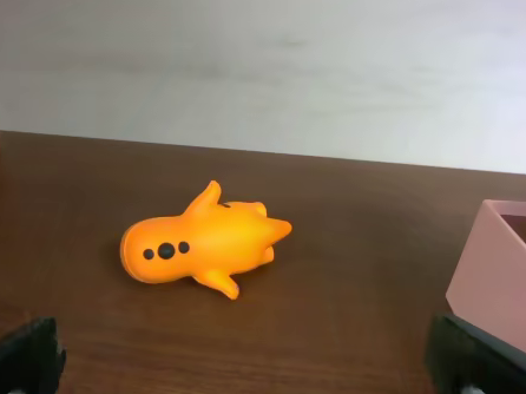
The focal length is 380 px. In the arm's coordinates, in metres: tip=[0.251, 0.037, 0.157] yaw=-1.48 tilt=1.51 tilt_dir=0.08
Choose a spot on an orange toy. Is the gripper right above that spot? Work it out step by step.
Orange toy: at (205, 244)
Going straight down, the gripper lands: below the image
Error right in the image ≈ -0.031 m
Error up in the image ≈ 0.200 m
Image right, in the arm's axes = (cos(yaw), sin(yaw)) = (cos(-1.48), sin(-1.48)) = (0.091, -0.996)
Image up, in the arm's axes = (-sin(yaw), cos(yaw)) = (0.996, 0.091)
Move = error right × image right + error up × image up = -0.031 × (0.091, -0.996) + 0.200 × (0.996, 0.091) = (0.196, 0.049) m
Target = tip + move = (0.251, 0.037) + (0.196, 0.049) = (0.447, 0.086) m
Distance to move = √(0.196² + 0.049²) = 0.202 m
Lined up (within 0.02 m)? 0.202 ≥ 0.02, so no
